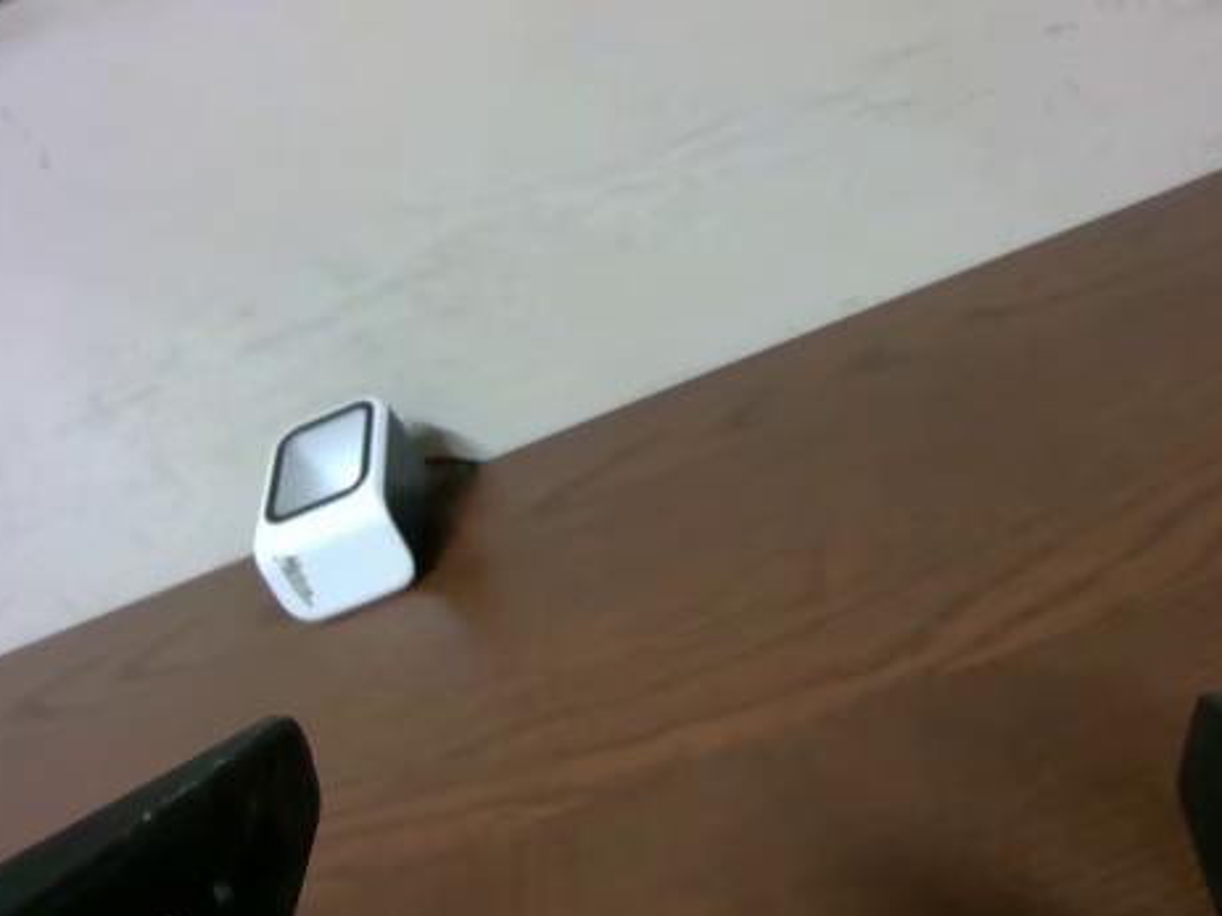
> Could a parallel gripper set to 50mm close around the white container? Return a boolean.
false
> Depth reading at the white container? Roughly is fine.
about 496mm
